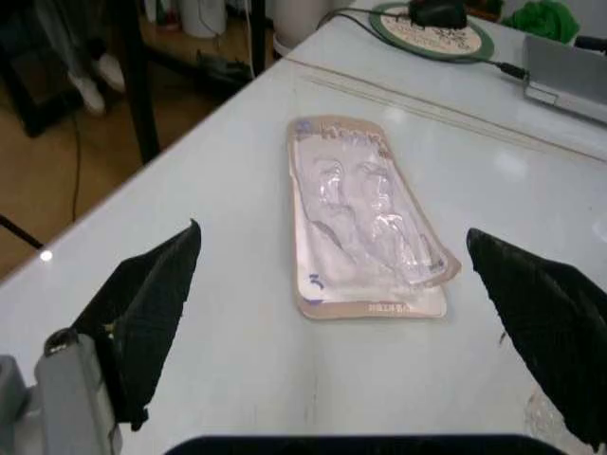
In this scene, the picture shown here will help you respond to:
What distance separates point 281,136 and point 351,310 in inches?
6.50

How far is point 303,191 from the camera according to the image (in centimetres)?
27.0

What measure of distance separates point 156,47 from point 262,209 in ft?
7.758

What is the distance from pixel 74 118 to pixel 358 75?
1.828 m

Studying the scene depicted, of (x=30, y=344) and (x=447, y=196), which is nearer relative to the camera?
(x=30, y=344)

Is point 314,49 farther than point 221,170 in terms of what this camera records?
Yes

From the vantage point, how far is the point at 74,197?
1.323 m

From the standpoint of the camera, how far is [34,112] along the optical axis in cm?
149.5

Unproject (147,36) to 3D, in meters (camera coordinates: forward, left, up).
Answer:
(2.273, 1.156, 1.080)

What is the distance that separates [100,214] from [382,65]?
37.5cm

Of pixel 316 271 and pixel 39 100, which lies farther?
pixel 39 100

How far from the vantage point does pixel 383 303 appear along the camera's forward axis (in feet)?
0.696

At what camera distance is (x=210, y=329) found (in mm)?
191

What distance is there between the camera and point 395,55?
460mm

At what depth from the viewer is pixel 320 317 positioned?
7.96 inches

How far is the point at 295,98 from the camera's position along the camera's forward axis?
36.4 centimetres

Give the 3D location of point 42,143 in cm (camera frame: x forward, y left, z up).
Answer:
(150.4, 129.2, 31.8)
